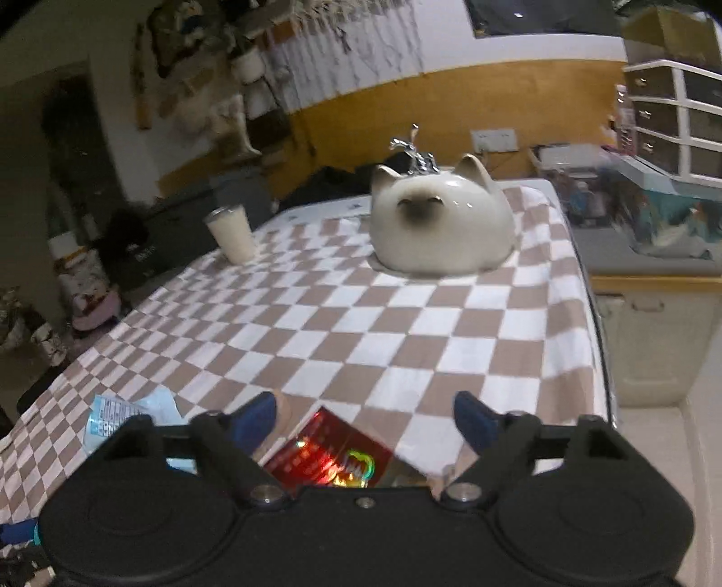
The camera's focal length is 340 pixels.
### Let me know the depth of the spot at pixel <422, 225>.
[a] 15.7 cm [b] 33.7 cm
b

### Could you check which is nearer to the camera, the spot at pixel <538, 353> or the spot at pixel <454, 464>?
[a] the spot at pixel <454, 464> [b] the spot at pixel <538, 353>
a

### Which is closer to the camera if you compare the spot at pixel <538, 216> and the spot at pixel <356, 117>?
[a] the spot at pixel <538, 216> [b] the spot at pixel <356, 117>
a

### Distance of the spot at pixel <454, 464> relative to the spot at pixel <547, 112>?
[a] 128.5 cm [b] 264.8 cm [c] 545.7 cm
a

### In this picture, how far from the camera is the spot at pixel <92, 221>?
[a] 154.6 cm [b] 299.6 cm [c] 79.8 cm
a

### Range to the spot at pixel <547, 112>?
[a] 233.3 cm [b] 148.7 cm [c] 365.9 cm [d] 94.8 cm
d

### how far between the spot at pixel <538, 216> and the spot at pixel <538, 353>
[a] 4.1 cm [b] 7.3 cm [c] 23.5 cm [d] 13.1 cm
c

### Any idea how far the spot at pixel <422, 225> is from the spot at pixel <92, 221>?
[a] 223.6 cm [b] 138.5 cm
a

